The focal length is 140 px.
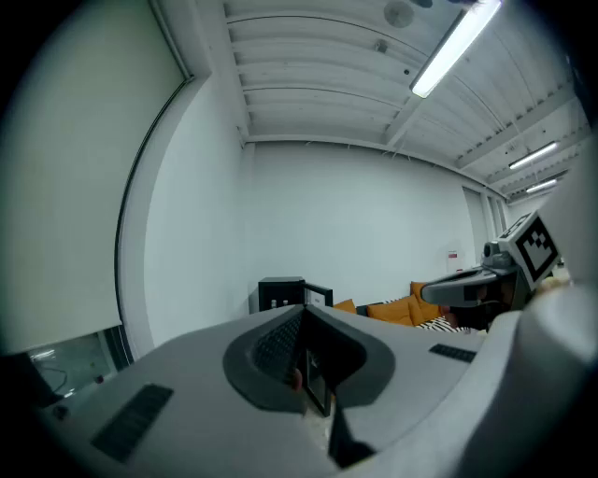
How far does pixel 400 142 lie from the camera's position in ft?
5.251

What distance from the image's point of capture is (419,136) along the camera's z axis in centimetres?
153.3

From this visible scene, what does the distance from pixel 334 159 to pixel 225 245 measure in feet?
5.463

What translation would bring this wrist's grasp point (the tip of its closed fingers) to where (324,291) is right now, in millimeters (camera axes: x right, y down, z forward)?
(115, 263, 650)

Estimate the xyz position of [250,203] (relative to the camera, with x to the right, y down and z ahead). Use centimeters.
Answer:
(-59.3, -37.7, 152.9)

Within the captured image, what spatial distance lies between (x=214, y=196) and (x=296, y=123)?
1412 millimetres

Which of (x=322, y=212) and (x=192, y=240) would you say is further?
(x=322, y=212)

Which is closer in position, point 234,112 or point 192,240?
point 192,240

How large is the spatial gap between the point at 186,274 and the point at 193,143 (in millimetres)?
809

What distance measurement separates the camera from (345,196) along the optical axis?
5.364 ft

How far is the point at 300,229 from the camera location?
1528 millimetres

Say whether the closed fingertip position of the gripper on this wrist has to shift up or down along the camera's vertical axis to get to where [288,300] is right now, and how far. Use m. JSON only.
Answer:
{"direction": "down", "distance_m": 0.493}

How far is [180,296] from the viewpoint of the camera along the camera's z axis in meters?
0.578

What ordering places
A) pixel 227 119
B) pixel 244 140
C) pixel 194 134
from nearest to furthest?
pixel 194 134
pixel 227 119
pixel 244 140

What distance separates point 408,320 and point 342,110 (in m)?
2.506

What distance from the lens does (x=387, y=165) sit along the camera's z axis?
5.850 ft

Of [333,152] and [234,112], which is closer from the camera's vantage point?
[234,112]

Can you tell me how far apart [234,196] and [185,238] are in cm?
88.2

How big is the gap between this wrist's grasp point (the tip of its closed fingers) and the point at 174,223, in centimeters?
82.6

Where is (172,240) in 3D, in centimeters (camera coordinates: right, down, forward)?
(-65.9, 2.2, 56.2)

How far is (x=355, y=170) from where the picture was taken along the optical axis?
1716 mm

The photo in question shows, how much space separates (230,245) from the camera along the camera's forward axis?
131.8 cm

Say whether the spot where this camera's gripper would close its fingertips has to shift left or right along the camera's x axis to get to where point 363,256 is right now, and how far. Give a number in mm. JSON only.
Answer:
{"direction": "right", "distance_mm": 691}

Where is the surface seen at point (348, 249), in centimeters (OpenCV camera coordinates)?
(50.5, 15.5, 153.1)

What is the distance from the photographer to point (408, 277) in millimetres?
1529

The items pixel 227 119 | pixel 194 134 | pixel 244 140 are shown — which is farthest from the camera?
pixel 244 140

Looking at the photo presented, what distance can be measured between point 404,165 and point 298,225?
1958 millimetres
